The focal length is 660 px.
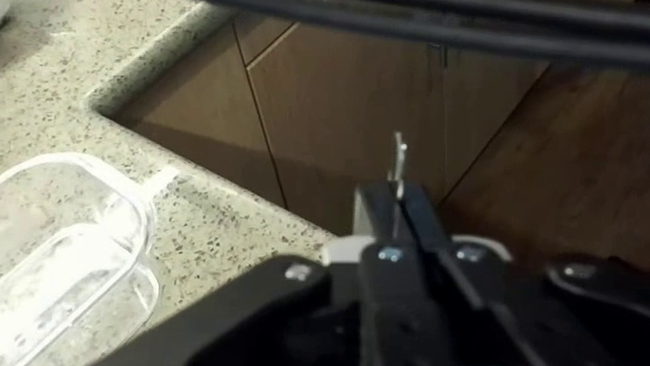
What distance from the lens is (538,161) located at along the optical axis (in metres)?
1.53

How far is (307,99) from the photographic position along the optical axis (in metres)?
0.82

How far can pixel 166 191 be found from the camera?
0.45 meters

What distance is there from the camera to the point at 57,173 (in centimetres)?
47.3

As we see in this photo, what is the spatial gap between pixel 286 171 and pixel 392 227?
2.339ft

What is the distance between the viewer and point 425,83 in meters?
1.09

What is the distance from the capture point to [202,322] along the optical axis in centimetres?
10.6

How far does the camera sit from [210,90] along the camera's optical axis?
0.67 m

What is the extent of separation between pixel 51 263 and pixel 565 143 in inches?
53.25

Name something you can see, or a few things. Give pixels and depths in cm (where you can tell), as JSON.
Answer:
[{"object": "clear container", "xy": [1, 347]}, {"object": "wood floor", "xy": [562, 183], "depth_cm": 148.3}]

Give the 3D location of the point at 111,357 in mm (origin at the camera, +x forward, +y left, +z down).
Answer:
(97, 32, 26)

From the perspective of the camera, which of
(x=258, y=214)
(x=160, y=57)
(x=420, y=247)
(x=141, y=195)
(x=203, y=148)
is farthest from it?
(x=203, y=148)

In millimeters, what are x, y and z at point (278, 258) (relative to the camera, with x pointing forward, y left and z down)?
(123, 9, 14)

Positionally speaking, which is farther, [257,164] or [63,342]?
[257,164]

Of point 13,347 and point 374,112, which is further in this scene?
point 374,112

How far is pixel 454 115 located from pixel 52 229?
3.063 feet

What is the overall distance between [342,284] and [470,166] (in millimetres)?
1453

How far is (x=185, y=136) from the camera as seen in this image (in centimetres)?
66.5
